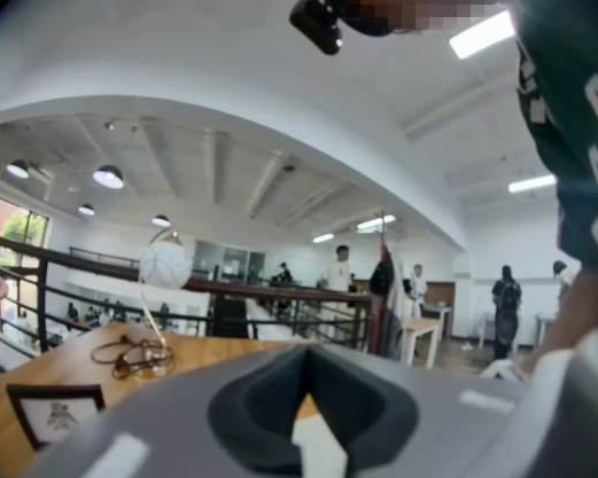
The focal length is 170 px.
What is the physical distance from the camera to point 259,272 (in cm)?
633.7

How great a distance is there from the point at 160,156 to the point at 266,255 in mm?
4760

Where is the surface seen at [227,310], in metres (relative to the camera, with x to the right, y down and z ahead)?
(-2.610, 2.533, 5.681)

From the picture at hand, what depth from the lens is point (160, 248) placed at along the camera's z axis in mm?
363

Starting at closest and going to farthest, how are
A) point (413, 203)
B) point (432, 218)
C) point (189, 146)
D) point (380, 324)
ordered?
point (380, 324) → point (413, 203) → point (432, 218) → point (189, 146)

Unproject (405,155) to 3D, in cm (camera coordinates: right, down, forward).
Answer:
(156.2, -128.9, 222.1)

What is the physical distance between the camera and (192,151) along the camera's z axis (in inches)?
145.27

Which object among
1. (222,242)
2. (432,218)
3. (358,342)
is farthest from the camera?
(222,242)

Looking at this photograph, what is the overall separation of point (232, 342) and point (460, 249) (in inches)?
185.62

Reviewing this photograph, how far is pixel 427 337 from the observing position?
10.778ft

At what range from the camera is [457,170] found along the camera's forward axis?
269.6 centimetres

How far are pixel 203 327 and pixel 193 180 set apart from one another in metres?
4.445

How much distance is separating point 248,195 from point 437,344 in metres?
6.807

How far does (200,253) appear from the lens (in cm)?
577.8

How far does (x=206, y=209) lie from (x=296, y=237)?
12.136 feet

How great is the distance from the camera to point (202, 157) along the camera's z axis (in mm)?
3907

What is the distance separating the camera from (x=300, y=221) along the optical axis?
6587mm

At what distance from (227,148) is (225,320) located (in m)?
3.939

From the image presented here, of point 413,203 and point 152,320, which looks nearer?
point 152,320

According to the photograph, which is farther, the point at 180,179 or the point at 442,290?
the point at 180,179

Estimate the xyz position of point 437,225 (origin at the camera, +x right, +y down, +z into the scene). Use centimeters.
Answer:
(227.9, -28.2, 238.2)

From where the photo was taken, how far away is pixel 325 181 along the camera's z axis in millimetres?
4379

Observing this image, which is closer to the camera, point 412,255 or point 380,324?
point 380,324
